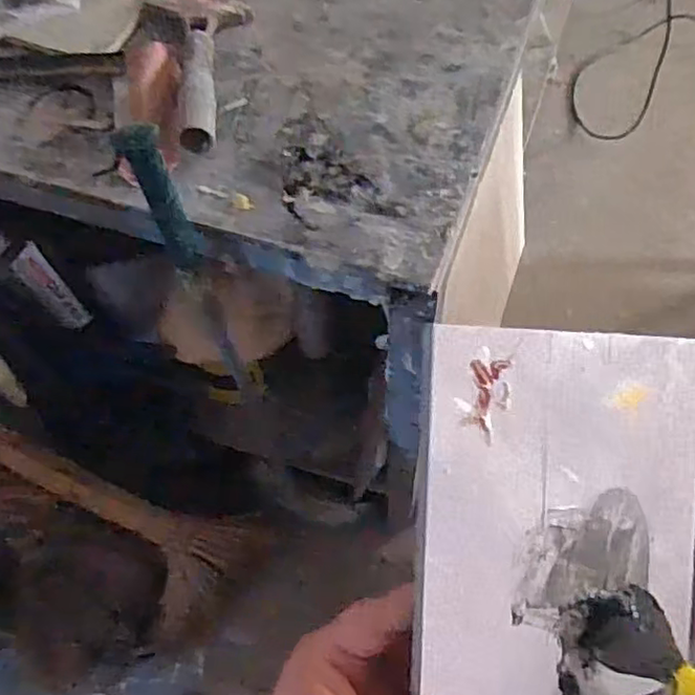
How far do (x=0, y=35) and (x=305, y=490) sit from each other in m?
0.723

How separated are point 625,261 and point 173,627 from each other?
1.115m

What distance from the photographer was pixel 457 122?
22.02 inches

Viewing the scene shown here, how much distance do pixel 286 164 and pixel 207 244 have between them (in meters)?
0.092

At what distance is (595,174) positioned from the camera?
4.799ft

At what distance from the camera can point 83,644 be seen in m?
1.059

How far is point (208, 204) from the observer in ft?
1.747

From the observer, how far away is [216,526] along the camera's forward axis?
104.0 centimetres

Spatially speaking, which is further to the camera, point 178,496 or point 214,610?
point 214,610

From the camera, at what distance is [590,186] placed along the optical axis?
1.452 m

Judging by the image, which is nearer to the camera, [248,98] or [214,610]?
[248,98]

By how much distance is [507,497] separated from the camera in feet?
1.001

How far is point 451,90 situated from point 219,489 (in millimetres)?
697

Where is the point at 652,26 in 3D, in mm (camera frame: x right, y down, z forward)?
(727, -761, 1596)

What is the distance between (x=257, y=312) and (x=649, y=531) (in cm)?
56.2

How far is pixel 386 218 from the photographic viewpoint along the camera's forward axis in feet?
1.686

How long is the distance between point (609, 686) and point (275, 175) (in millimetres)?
424

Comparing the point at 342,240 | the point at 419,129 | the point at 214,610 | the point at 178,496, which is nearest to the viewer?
the point at 342,240

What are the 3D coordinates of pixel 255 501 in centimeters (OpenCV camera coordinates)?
(-14.6, 24.6, 105.9)

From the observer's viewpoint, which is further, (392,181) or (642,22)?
(642,22)

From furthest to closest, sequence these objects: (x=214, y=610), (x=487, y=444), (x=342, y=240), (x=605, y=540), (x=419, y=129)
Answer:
(x=214, y=610)
(x=419, y=129)
(x=342, y=240)
(x=605, y=540)
(x=487, y=444)

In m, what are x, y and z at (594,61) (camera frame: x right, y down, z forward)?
(0.593, -0.682, 1.607)

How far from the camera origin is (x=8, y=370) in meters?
0.827
